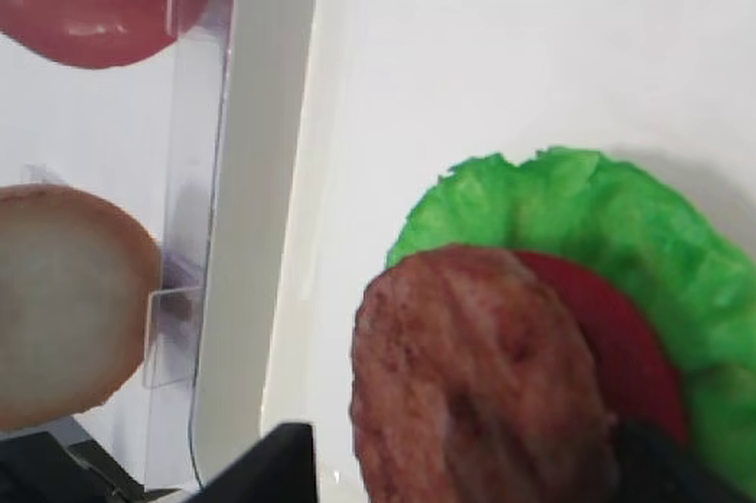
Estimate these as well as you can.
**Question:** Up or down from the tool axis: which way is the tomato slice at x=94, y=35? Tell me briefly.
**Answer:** The gripper should go up.

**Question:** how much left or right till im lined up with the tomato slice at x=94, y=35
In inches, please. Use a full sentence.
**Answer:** Laterally, the tomato slice at x=94, y=35 lies away from the gripper tips by 4.7 in to the left.

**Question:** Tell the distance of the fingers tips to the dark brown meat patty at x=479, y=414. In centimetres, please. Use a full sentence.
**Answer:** Measured at the fingertips, my distance to the dark brown meat patty at x=479, y=414 is 1.1 cm.

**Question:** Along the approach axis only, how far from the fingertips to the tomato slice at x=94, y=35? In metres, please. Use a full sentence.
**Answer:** The along-axis distance from the fingertips to the tomato slice at x=94, y=35 works out to 0.144 m.

